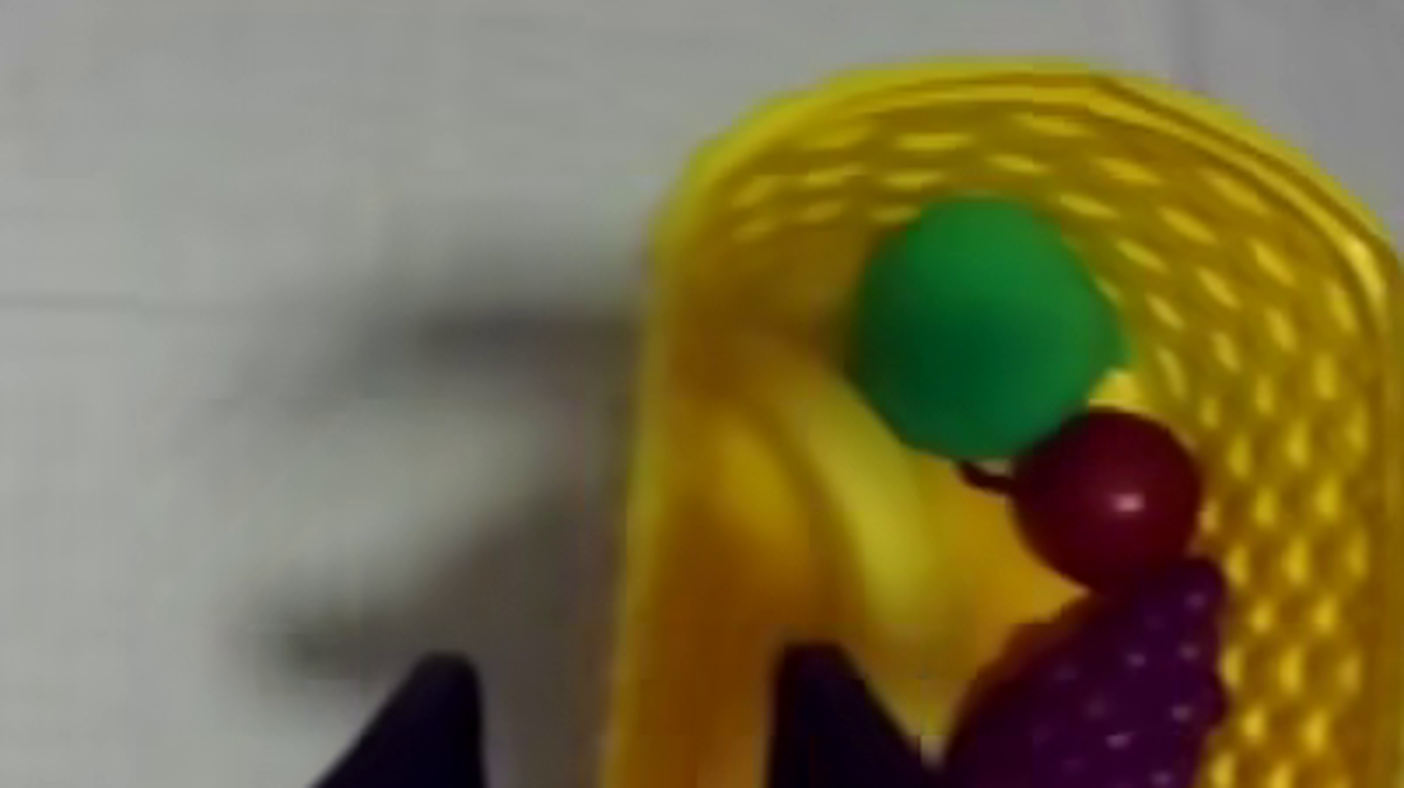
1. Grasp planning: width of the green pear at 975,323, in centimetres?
6.1 cm.
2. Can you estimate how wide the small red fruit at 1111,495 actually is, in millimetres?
47 mm.
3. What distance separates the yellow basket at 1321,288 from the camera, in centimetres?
29.7 cm.
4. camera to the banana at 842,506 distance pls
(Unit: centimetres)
32.8 cm.
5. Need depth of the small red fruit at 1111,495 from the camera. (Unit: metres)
0.322 m.
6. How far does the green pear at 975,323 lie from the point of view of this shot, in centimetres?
31.1 cm.
